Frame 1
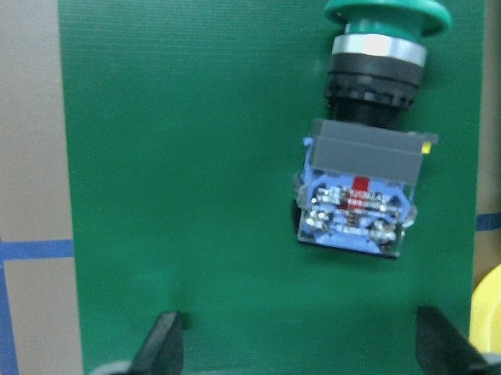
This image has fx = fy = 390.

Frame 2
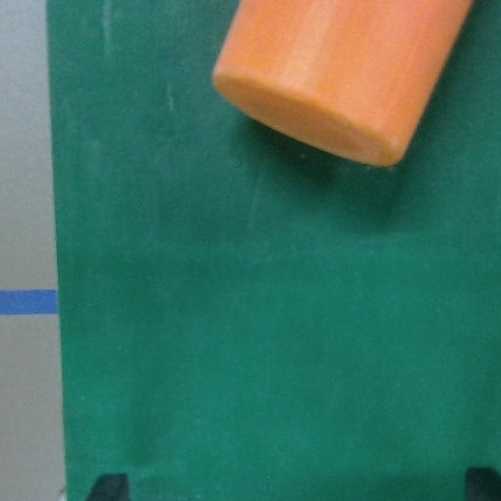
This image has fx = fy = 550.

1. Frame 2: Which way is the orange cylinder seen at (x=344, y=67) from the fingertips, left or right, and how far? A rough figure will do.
7 mm right
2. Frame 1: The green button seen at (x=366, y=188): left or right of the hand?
Right
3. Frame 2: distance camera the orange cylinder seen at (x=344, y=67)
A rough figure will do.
114 mm
